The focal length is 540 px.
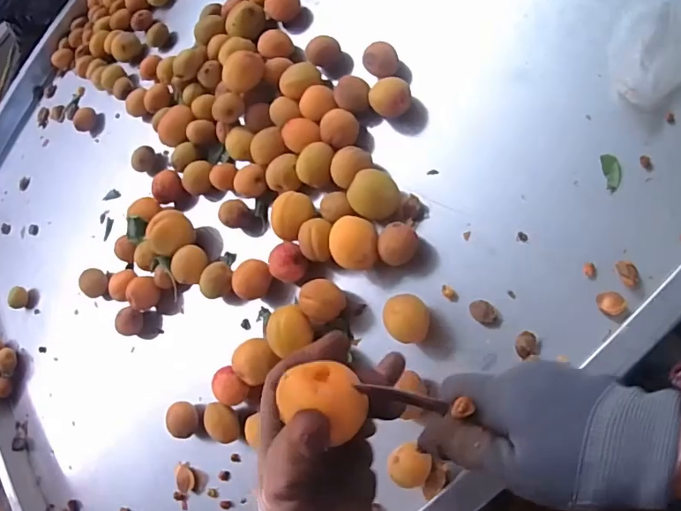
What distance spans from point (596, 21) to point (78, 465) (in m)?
0.782

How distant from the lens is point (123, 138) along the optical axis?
72.3 centimetres

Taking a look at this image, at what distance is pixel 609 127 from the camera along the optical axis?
396mm

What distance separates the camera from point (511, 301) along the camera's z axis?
15.88 inches

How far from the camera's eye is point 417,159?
0.480 m

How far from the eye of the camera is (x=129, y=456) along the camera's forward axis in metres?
0.571

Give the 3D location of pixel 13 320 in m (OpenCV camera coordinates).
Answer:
(-0.552, 0.086, 0.786)

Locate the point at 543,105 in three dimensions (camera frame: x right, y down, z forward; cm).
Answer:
(16.9, -13.4, 43.2)

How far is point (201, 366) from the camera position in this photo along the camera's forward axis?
548mm

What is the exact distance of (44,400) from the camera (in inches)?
27.01

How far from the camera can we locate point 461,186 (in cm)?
45.0

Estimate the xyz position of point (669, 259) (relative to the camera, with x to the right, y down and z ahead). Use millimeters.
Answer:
(244, -4, 352)

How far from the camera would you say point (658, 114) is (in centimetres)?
37.7
